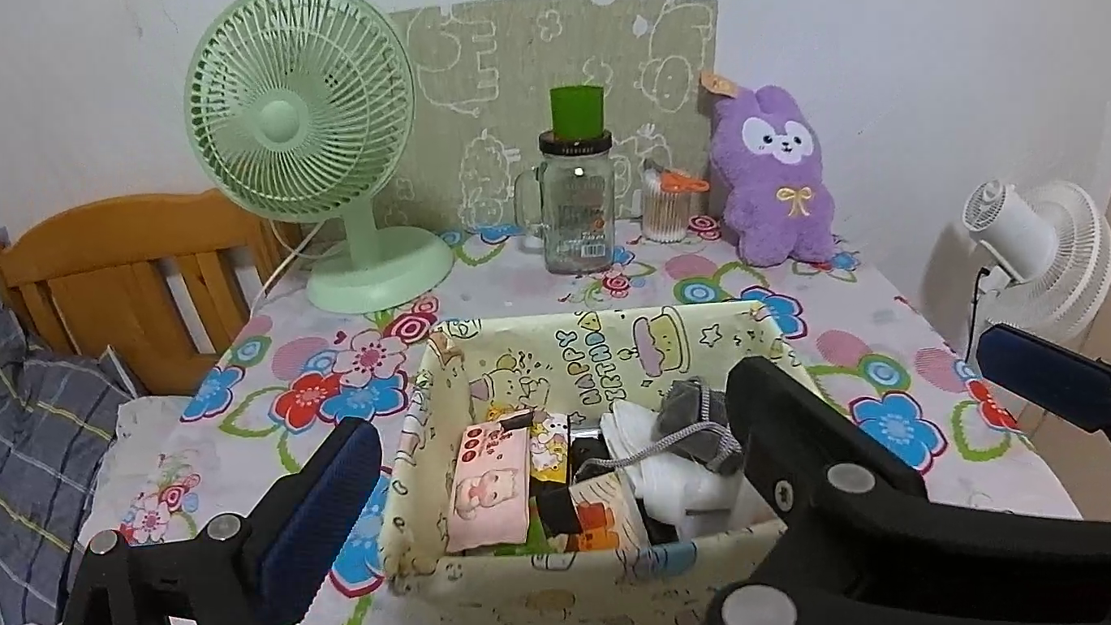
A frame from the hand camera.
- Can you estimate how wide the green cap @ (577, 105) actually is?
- 4.9 centimeters
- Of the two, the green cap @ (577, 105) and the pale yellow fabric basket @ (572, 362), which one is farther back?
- the green cap
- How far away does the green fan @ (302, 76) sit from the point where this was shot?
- 31.5 centimeters
